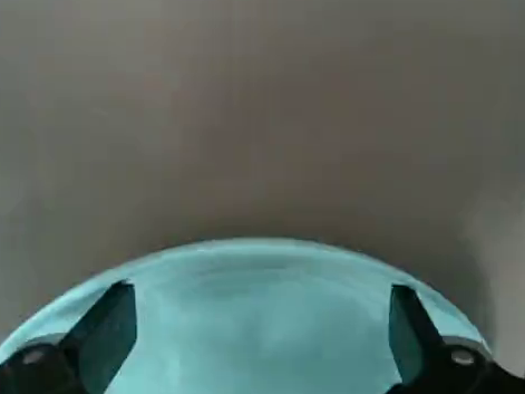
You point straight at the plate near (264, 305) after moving 0.0 inches left and 0.2 inches down.
